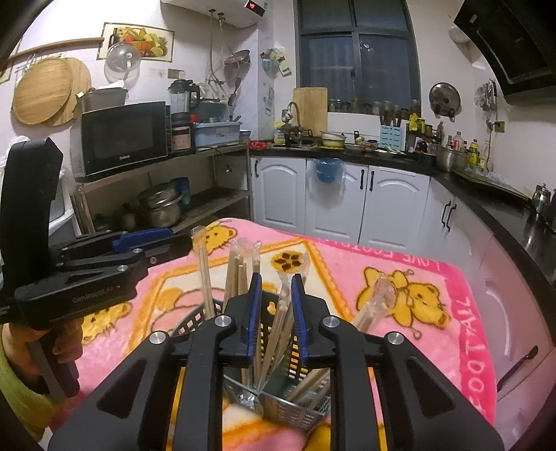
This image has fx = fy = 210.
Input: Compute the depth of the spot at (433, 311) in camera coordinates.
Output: 31.6 cm
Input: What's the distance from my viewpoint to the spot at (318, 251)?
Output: 54.9 cm
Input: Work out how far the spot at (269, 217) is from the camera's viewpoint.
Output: 166.7 cm
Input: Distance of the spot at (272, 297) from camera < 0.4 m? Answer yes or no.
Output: yes
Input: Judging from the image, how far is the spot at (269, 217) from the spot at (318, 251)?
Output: 113.9 cm
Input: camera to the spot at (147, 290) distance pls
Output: 40.6 cm
